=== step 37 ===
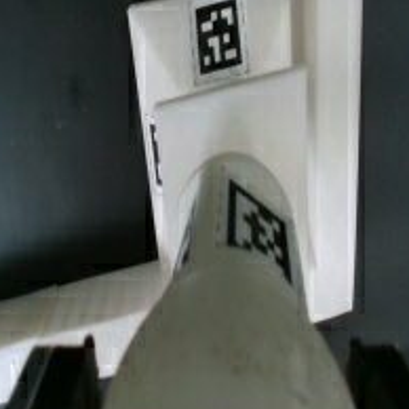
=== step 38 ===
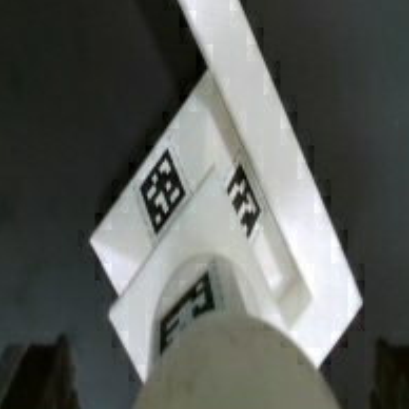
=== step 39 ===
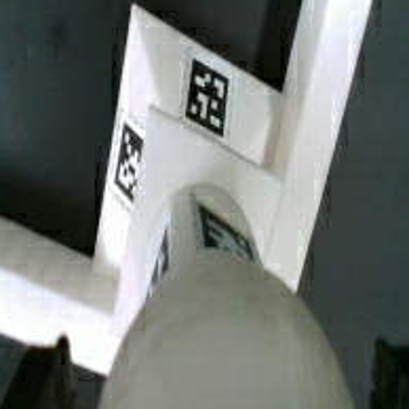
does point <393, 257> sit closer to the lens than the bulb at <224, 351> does no
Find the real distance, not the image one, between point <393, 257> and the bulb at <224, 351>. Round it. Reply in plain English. The straight-line distance between point <393, 257> and the bulb at <224, 351> is 0.20 m.
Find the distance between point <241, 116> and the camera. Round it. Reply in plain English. Relative to the camera, point <241, 116> sits at a depth of 0.18 m.
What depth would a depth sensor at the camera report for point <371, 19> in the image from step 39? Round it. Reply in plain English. The depth of point <371, 19> in the image from step 39 is 0.19 m.
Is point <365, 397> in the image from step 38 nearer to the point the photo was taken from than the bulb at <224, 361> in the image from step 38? no
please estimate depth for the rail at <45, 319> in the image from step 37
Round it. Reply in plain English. The rail at <45, 319> in the image from step 37 has a depth from the camera of 0.19 m.
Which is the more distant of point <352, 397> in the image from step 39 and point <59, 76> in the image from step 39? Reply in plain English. Of point <352, 397> in the image from step 39 and point <59, 76> in the image from step 39, the more distant from the viewpoint is point <352, 397> in the image from step 39.
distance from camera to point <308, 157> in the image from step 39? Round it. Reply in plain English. Point <308, 157> in the image from step 39 is at a depth of 0.17 m.
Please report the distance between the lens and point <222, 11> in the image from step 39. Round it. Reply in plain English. Looking through the camera, point <222, 11> in the image from step 39 is about 0.18 m away.
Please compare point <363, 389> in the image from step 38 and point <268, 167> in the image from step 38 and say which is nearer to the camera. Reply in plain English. Of the two, point <363, 389> in the image from step 38 and point <268, 167> in the image from step 38, the one nearest the camera is point <268, 167> in the image from step 38.
